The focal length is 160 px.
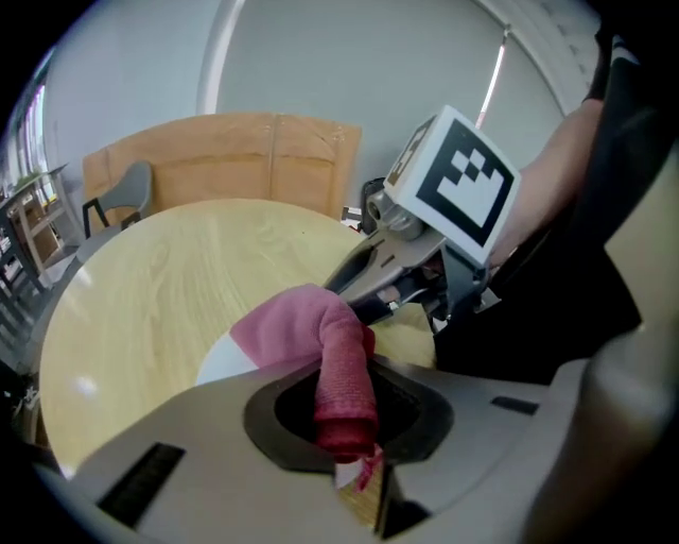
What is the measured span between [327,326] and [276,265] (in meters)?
0.152

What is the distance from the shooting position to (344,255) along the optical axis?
283 millimetres

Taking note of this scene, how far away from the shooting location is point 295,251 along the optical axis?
0.256 meters

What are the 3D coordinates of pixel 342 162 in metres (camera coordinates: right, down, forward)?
(0.007, -0.573, 0.733)

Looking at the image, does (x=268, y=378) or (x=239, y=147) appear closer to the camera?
(x=268, y=378)

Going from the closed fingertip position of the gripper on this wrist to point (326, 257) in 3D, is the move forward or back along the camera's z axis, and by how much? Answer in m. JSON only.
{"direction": "forward", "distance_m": 0.154}

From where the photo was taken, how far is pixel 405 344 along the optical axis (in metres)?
0.173

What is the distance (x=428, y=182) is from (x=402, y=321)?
17.7cm

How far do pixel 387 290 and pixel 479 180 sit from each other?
88 mm

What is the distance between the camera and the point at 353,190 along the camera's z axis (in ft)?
3.518

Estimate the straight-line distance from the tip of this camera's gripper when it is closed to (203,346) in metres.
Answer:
0.137

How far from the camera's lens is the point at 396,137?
851 millimetres

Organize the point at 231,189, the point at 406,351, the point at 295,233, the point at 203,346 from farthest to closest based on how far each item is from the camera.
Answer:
the point at 231,189, the point at 295,233, the point at 406,351, the point at 203,346

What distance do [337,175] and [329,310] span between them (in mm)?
855

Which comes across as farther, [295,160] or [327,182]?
[327,182]

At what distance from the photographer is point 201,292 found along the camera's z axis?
153mm

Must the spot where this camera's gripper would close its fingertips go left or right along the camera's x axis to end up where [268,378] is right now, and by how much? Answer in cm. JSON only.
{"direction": "left", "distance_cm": 4.3}

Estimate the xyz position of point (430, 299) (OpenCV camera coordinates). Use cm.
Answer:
(7.9, 2.4, 12.9)

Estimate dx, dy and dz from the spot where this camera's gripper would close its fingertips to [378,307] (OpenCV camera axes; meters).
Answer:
(0.020, -0.027, 0.004)

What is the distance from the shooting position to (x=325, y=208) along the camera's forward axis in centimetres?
87.8

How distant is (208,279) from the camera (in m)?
0.169

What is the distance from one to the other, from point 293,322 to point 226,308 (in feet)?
0.317

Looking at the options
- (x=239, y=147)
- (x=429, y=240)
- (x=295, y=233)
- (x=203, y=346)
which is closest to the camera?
(x=429, y=240)

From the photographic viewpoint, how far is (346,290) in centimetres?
13.1

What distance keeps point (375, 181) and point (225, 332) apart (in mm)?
1198

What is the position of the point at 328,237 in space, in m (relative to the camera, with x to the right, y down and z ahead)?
(-0.025, -0.071, 0.320)

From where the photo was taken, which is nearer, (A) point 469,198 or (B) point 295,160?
(A) point 469,198
